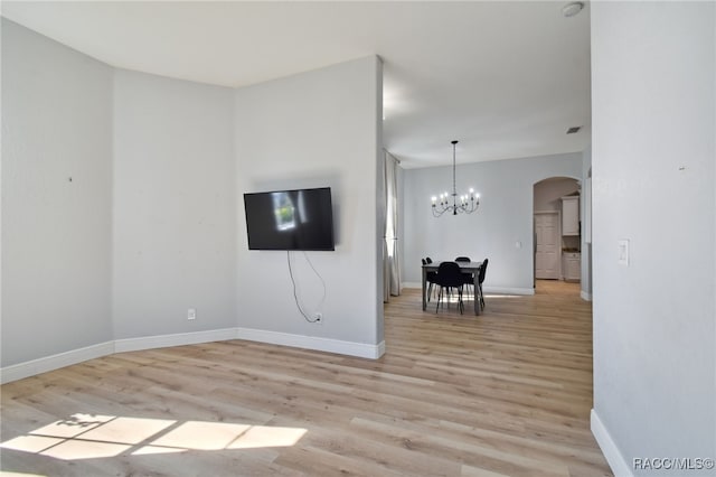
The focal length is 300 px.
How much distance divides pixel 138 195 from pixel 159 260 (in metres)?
0.79

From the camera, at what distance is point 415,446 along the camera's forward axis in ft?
5.99

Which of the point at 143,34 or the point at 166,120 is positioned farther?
the point at 166,120

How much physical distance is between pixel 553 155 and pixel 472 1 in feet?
19.2

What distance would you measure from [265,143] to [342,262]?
5.87ft

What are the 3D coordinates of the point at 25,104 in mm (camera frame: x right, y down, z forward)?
(-3098, -1244, 2807)

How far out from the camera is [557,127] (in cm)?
527

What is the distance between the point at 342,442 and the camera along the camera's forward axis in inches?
73.3

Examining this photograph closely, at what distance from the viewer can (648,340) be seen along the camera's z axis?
1.31m

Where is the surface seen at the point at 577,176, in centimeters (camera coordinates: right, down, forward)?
(505, -143, 693)

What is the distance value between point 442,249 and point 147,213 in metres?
6.59

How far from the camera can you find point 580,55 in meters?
3.20

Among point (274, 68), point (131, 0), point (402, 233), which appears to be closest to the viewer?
point (131, 0)

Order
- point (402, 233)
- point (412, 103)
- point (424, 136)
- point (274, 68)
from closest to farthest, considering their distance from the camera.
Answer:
point (274, 68) → point (412, 103) → point (424, 136) → point (402, 233)

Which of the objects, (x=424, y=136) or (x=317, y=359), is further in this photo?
(x=424, y=136)

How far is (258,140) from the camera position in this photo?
12.4 ft

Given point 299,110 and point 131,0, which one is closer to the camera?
point 131,0

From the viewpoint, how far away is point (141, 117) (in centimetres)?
354

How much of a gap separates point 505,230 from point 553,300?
1929mm

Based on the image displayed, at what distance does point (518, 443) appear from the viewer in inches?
72.6

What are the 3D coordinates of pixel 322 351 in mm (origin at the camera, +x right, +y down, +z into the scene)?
(-401, 1280, 3432)

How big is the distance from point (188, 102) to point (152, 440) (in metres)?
3.58

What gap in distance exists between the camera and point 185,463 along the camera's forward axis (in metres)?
1.71
